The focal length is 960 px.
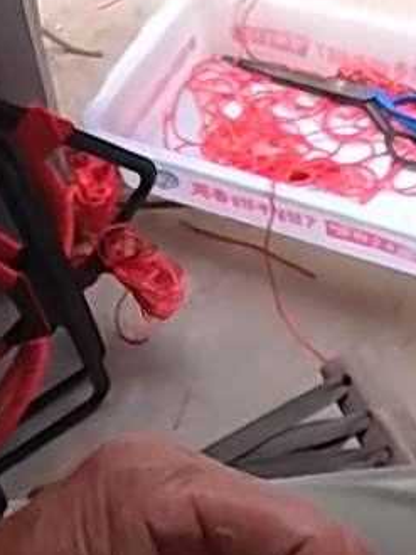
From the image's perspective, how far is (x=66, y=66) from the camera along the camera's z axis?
1.120 meters

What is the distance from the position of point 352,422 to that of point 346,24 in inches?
21.98

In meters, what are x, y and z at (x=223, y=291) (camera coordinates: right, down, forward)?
(0.015, 0.013, 0.952)

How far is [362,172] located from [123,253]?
0.969 feet

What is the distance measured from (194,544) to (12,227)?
0.533 metres

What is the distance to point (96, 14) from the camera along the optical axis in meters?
1.167

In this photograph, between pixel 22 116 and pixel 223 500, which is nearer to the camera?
pixel 223 500

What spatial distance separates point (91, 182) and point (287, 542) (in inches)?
28.86

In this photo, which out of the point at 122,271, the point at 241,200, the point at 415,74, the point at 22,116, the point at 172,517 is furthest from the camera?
the point at 415,74

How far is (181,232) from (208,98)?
0.173 m

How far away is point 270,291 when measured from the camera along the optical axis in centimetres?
94.7

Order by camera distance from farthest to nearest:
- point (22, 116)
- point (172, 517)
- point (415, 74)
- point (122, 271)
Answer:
point (415, 74) > point (122, 271) > point (22, 116) > point (172, 517)

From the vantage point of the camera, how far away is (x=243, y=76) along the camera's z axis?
1.080 meters

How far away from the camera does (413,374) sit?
0.926 meters

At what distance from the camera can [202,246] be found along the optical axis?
98.3 cm

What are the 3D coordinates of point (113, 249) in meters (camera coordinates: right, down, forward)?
(-0.081, -0.024, 0.824)

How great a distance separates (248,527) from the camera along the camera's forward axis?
22.6 cm

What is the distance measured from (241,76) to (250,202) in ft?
0.712

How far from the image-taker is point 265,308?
94.7 cm

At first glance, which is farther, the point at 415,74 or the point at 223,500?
the point at 415,74

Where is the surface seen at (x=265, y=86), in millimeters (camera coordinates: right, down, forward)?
(65, -217, 1075)

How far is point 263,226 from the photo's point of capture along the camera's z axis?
95.6 centimetres
